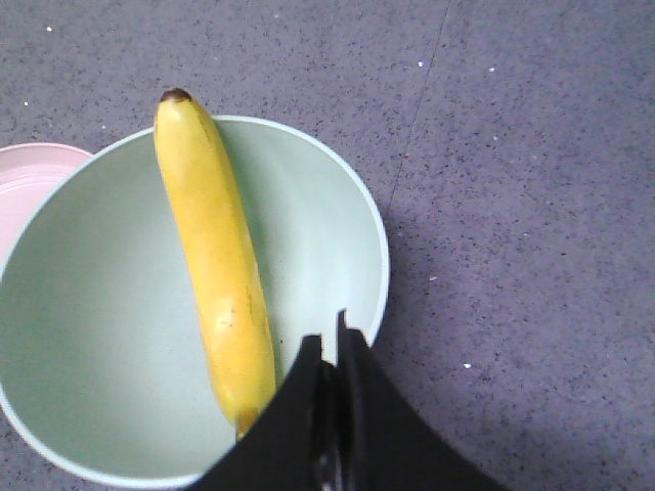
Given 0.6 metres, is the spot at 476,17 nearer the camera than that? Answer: yes
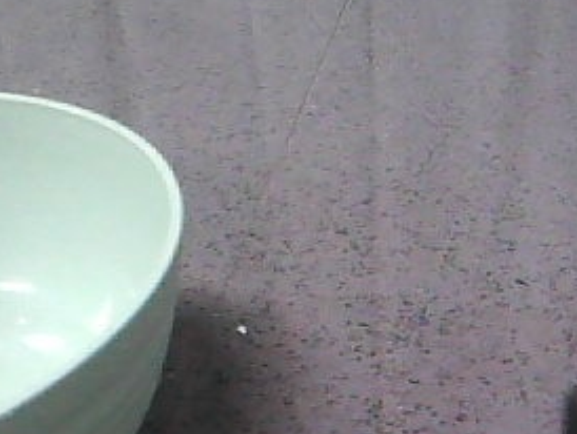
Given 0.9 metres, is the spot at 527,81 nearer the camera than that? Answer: yes
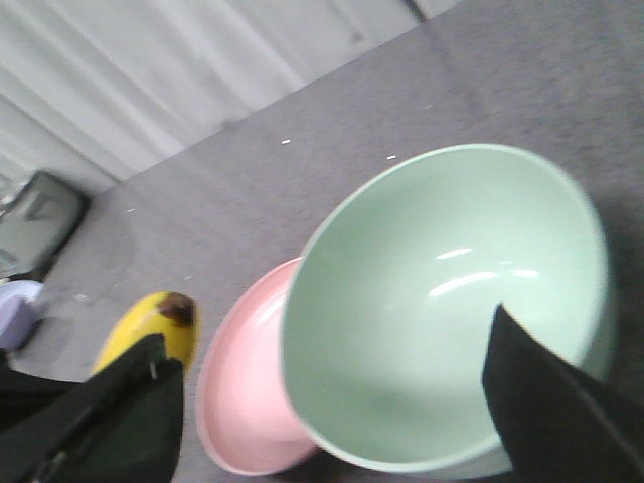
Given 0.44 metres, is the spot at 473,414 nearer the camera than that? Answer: yes
